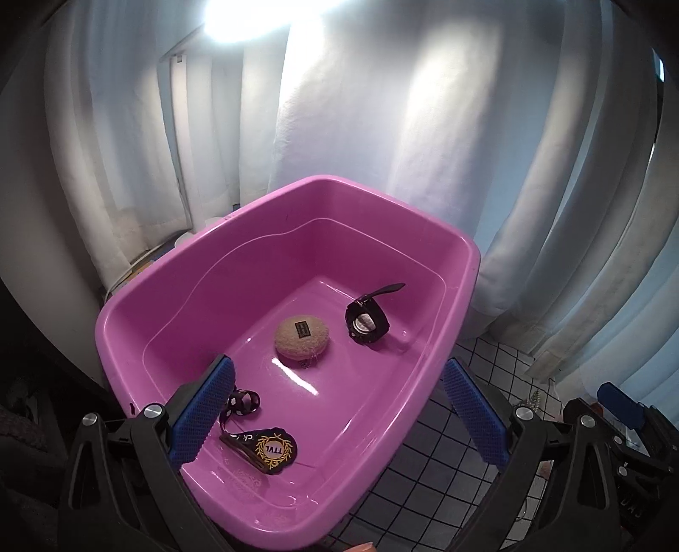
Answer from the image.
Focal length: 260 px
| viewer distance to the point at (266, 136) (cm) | 43.7 |
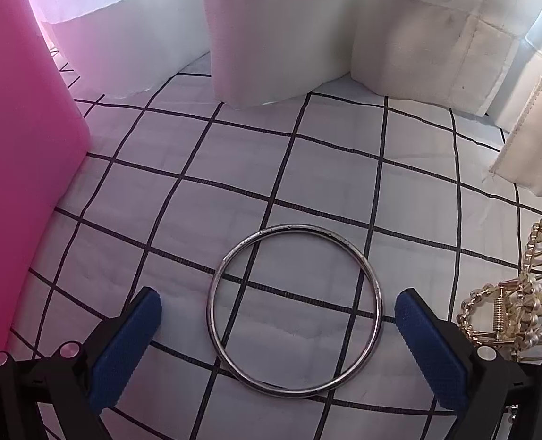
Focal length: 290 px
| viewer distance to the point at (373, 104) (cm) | 15.7 |
